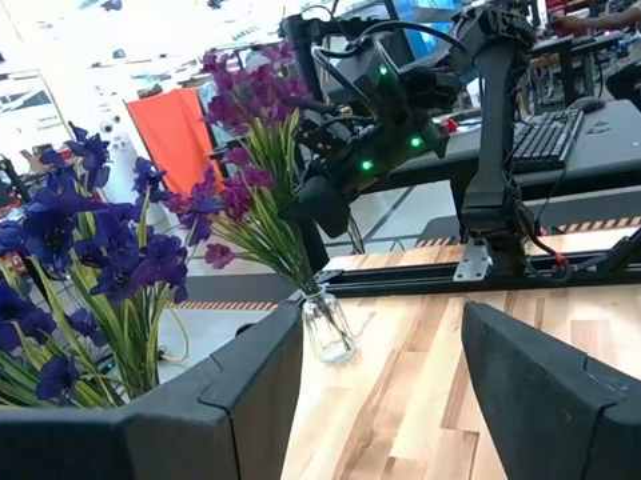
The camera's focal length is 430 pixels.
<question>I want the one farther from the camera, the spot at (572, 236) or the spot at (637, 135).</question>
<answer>spot at (637, 135)</answer>
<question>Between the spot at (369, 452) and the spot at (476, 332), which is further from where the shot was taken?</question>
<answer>spot at (369, 452)</answer>
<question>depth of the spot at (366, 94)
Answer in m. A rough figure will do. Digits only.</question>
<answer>0.42</answer>
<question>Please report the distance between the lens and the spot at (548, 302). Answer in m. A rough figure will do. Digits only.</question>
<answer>0.60</answer>
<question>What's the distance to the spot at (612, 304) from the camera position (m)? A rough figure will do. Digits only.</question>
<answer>0.55</answer>
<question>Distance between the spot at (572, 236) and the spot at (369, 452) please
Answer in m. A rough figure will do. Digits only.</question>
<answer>0.51</answer>
